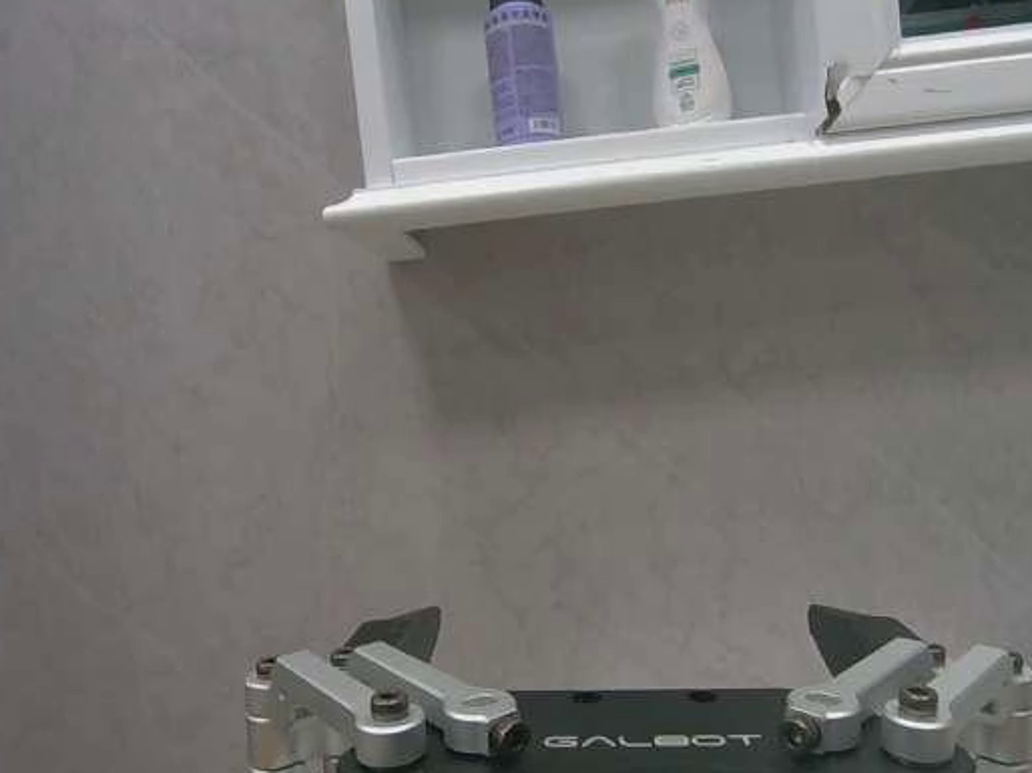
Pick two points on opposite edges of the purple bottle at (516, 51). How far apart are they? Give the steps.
Physical span: about 4.2 cm
Opposite edges: (489, 54), (555, 47)
Apparent span = sqrt((555 - 489)^2 + (54 - 47)^2) = 66 px
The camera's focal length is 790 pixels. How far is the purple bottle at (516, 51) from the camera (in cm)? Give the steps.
Depth = focal length * physical span / apparent span = 790 * 4.2 / 66 = 50.3 cm
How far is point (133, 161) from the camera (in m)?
0.591
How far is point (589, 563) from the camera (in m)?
0.602
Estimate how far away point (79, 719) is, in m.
0.623
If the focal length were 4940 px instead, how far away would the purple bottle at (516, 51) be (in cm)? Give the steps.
Depth = focal length * physical span / apparent span = 4940 * 4.2 / 66 = 314.4 cm
